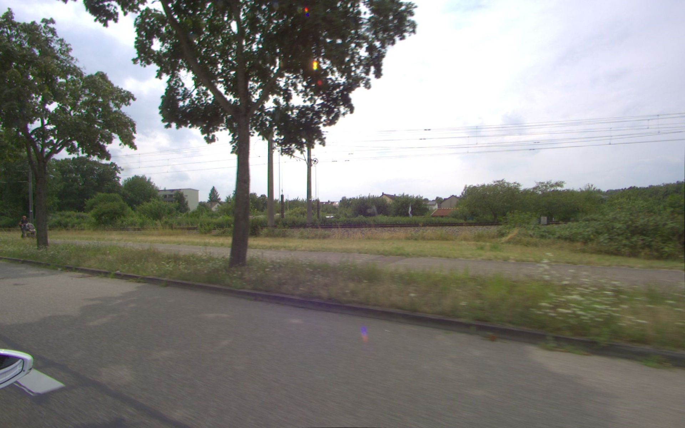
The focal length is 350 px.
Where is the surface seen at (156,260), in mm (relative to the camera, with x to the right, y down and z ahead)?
(-6142, 1261, 11528)

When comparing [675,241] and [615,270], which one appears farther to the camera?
[675,241]

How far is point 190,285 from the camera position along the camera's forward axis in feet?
26.3

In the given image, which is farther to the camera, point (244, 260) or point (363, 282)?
point (244, 260)

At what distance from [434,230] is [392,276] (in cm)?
1554

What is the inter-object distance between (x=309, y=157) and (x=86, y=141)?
1839 cm

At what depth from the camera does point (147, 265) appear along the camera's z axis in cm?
1025

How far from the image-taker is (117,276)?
31.7ft

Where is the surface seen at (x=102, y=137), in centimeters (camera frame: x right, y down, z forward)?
(-977, -325, 1425)

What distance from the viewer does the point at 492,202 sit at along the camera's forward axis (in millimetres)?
39050

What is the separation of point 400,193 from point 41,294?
150 ft

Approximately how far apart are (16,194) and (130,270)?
64.8 metres

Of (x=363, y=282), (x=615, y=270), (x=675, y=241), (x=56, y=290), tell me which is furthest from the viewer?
(x=675, y=241)

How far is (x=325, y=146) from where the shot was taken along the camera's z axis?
11058mm

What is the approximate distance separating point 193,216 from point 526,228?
4024 centimetres

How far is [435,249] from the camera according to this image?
1473 centimetres

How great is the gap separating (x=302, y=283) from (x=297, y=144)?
522 centimetres

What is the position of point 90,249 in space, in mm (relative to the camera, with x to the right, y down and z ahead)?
(-10373, 1127, 14364)

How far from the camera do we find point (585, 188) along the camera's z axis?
42.9 metres

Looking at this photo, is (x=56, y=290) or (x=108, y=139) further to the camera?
(x=108, y=139)

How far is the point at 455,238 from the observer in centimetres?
2089

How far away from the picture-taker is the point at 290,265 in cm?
839

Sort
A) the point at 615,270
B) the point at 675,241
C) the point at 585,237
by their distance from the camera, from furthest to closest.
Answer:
1. the point at 585,237
2. the point at 675,241
3. the point at 615,270
